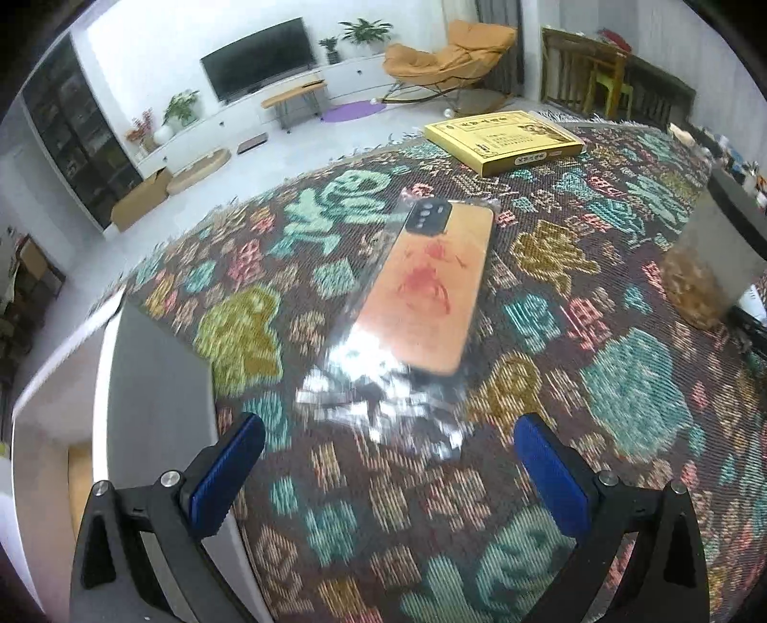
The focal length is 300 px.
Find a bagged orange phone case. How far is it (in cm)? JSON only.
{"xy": [419, 305], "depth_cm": 18.7}
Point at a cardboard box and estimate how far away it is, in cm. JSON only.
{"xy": [493, 144], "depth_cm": 27.2}
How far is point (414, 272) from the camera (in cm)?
20.1
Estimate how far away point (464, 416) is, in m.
0.16
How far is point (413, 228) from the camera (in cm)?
22.5
